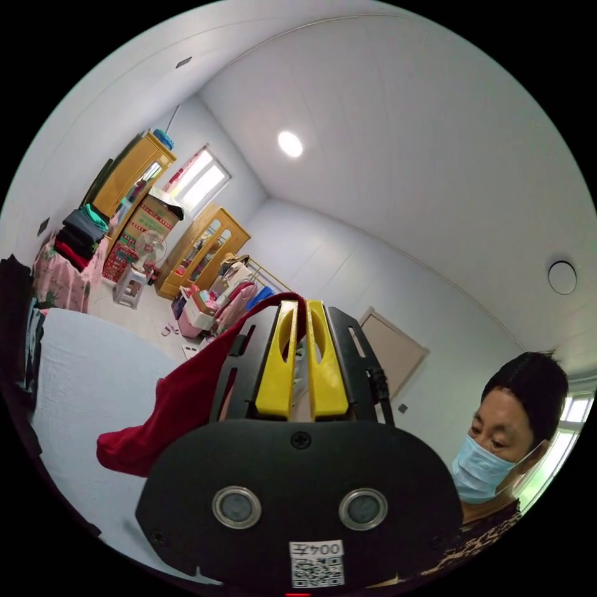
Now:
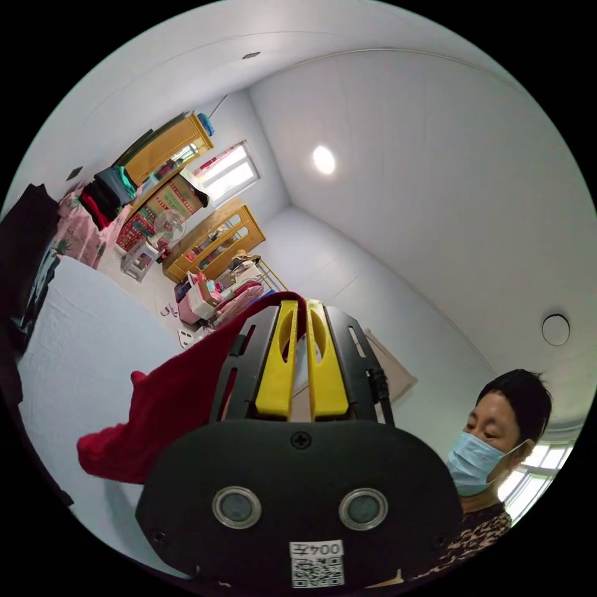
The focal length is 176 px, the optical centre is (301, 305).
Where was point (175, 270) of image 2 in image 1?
[168, 288]
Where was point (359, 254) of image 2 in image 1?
[348, 232]
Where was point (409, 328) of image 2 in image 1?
[414, 299]
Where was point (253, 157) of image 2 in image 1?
[220, 158]
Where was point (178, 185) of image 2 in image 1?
[150, 205]
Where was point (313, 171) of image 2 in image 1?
[283, 159]
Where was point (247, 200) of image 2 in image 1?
[224, 202]
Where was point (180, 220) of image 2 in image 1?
[160, 239]
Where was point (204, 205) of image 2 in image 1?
[181, 218]
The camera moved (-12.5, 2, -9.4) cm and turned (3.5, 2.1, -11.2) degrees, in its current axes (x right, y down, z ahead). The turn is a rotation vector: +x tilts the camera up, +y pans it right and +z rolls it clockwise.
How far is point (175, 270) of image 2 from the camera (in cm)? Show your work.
Match in image 1: (168, 288)
Lens distortion: too large to triangulate
Depth by eye ≈ 259.6 cm
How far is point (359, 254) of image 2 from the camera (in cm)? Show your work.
Match in image 1: (348, 232)
Lens distortion: small
With the camera's turn undone = (348, 232) rotated by (-3.5, -2.1, 11.2) degrees = (352, 254)
Shift in x = 352 - 359 = -7 px, too small to triangulate
Depth by eye ≈ 282.8 cm
